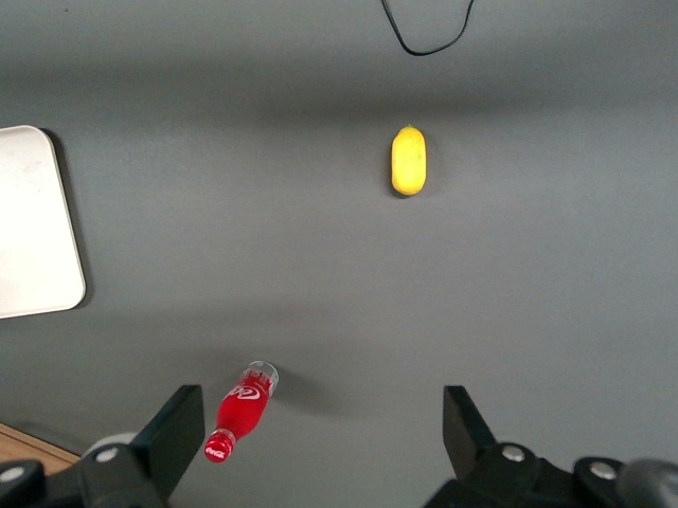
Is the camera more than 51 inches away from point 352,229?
no

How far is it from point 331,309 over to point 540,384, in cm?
31.9 centimeters or so.

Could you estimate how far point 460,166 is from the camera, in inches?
Its depth is about 21.9 inches.

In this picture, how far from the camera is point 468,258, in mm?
575 millimeters from the camera.

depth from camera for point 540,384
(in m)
The depth is 0.605 meters.

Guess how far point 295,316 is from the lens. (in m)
0.597 meters or so.

